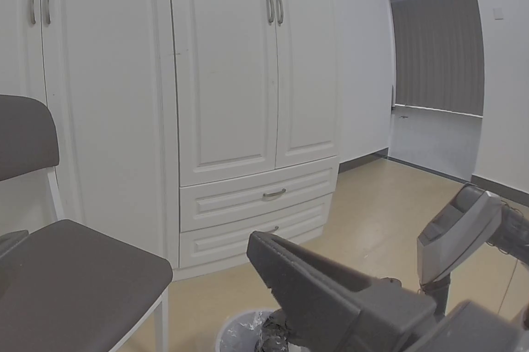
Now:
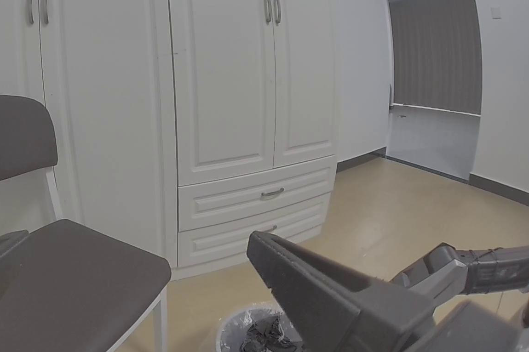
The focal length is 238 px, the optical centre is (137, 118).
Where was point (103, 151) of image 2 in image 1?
[105, 151]
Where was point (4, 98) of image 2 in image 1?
[6, 98]
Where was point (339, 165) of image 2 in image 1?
[341, 165]
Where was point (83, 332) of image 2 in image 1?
[85, 333]
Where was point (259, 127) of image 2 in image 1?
[261, 128]
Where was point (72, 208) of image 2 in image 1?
[73, 208]
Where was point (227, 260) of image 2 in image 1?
[229, 260]
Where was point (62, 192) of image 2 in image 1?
[64, 193]
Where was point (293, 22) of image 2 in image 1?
[295, 22]
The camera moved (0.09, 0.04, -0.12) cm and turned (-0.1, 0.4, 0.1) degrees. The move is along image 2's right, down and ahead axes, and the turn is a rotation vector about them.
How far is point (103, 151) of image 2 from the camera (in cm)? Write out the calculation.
Match in image 1: (105, 151)
Lens distortion: small
Corrected for the turn = (105, 151) rotated by (0.1, -0.4, -0.1) degrees = (103, 151)
Disparity in x = 103 - 103 = 0 px, too small to triangulate
Depth by eye ≈ 73.8 cm
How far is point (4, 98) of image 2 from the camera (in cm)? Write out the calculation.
Match in image 1: (6, 98)
Lens distortion: too large to triangulate
Depth by eye ≈ 54.4 cm
